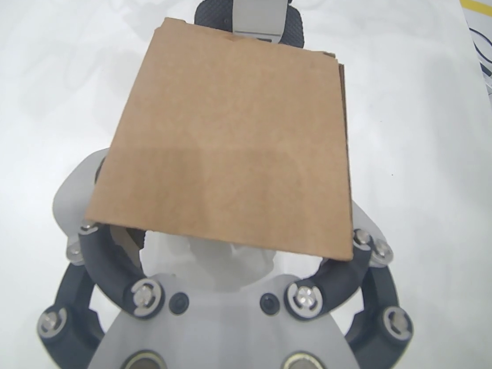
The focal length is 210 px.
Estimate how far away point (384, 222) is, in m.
0.154
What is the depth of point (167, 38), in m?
0.087
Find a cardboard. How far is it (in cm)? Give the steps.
Location: (229, 143)
Edges: (120, 118), (347, 156)
Size in the image = sqrt((347 - 120)^2 + (156 - 118)^2) = 230 px
Physical size: about 8.7 cm
Distance from the camera = focal length * physical size / size in the image = 210 * 8.7 / 230 = 7.9 cm
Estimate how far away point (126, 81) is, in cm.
17.6
